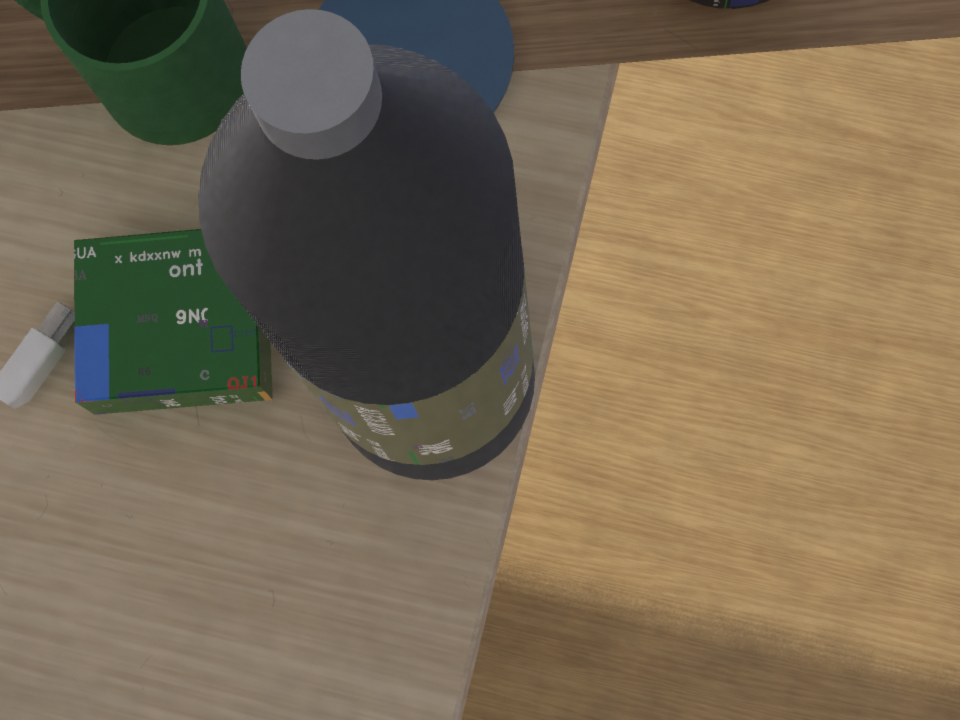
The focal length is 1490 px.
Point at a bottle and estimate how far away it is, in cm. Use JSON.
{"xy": [376, 242], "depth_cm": 37.3}
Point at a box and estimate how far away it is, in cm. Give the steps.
Position in the image: (161, 327)
Edges: (161, 232), (175, 407)
Apparent size = √((175 − 161)² + (407 − 232)²) = 176 px
Real size ≈ 7.4 cm
Distance = focal length × real size / apparent size = 1490 × 7.4 / 176 = 62.6 cm
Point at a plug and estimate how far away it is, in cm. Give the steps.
Position in the image: (36, 357)
Edges: (20, 343), (53, 367)
Apparent size = √((53 − 20)² + (367 − 343)²) = 41 px
Real size ≈ 1.7 cm
Distance = focal length × real size / apparent size = 1490 × 1.7 / 41 = 61.8 cm
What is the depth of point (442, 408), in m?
0.49
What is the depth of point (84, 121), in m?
0.67
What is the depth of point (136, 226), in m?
0.66
